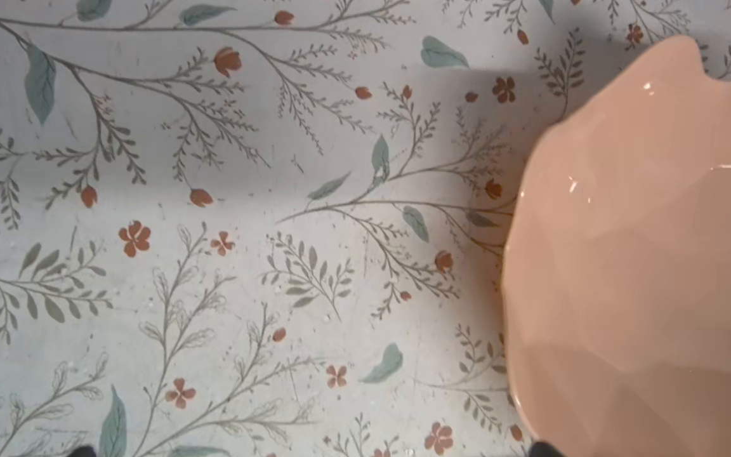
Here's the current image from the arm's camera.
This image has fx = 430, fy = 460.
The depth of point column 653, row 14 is 32.3 centimeters.
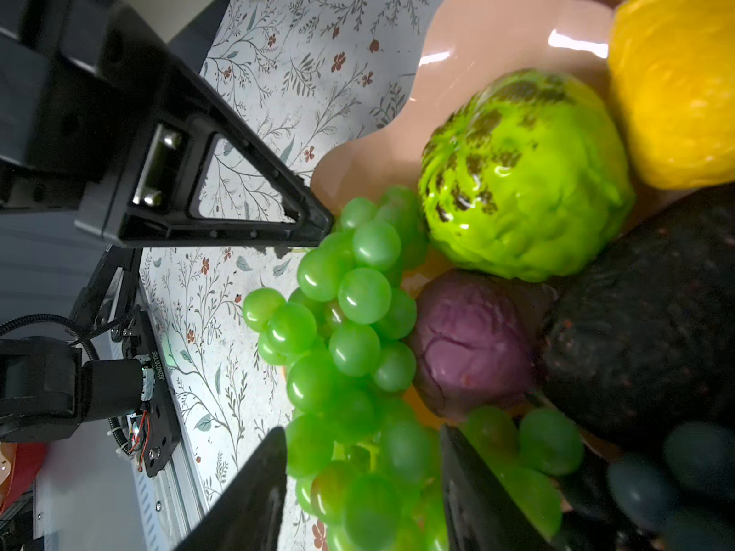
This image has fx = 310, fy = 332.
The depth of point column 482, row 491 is 6.8 centimeters.
